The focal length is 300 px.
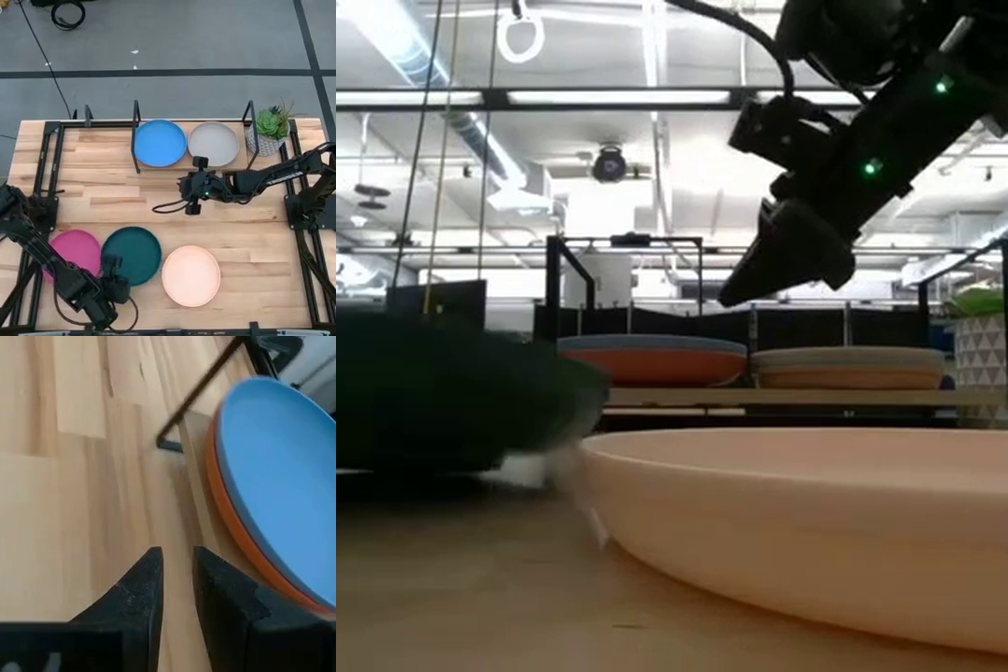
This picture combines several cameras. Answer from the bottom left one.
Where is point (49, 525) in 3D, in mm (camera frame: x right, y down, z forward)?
(-81, 14, 204)

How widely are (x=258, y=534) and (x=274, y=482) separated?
9.9 cm

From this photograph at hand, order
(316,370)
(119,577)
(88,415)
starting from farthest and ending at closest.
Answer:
(316,370), (88,415), (119,577)

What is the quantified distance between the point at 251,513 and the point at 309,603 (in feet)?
0.230

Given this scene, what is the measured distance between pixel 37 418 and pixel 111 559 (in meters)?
0.125

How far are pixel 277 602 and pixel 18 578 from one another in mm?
164

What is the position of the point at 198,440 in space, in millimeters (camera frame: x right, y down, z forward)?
(24, -52, 247)

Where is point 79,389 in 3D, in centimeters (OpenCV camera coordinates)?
(-7.9, -10.2, 26.8)

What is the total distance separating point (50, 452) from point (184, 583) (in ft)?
0.474

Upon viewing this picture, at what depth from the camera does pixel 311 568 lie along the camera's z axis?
22.7 centimetres

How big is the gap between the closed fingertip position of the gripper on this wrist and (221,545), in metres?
0.098

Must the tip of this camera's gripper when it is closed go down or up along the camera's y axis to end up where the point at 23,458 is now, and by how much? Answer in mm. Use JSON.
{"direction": "up", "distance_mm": 52}

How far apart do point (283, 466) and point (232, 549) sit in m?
0.106

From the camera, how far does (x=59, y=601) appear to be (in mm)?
187

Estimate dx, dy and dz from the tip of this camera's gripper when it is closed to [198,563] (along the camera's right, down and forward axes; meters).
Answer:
(0.004, -0.001, -0.015)

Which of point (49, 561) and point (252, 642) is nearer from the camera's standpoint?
point (252, 642)

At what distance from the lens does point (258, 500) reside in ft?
0.776

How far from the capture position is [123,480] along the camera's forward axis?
251mm

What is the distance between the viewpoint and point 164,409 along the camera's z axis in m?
0.316

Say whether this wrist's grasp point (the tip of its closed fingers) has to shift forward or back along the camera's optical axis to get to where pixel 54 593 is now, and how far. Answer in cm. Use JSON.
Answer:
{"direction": "forward", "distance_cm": 7.8}

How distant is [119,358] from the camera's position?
315mm

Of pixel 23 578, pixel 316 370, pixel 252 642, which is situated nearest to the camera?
pixel 252 642

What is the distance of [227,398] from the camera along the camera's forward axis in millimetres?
214

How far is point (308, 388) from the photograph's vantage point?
2.360m

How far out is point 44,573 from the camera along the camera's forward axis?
0.189 metres

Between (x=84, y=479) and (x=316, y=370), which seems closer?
(x=84, y=479)

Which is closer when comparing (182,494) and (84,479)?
(84,479)
